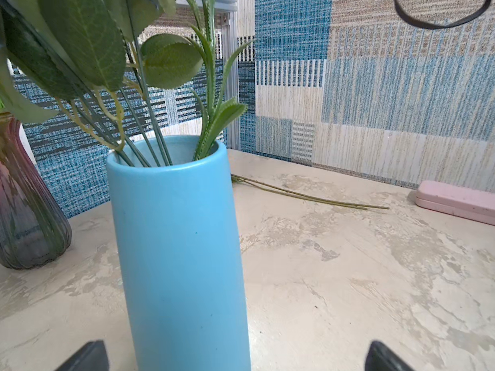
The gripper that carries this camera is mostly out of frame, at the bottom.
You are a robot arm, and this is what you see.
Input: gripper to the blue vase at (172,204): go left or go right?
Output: Left.
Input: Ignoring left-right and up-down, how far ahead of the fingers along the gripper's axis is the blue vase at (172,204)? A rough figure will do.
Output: 7 cm.
